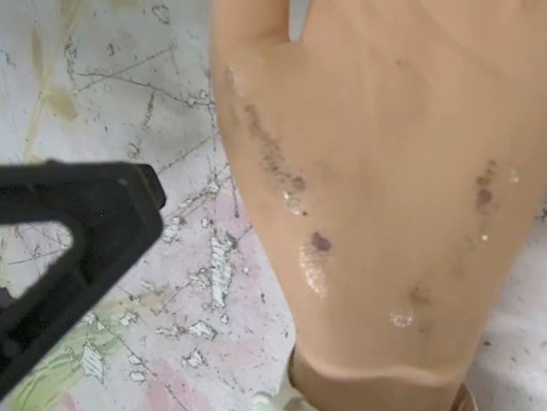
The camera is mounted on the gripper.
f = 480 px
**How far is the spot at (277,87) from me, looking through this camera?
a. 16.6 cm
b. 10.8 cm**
b

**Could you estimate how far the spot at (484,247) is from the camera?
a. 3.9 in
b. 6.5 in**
a

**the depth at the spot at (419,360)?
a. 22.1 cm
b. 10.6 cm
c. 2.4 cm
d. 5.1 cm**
b

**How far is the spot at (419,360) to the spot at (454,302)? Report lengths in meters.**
0.015 m

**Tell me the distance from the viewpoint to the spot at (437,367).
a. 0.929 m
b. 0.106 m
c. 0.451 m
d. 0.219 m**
b

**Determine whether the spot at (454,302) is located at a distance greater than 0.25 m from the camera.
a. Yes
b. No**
b

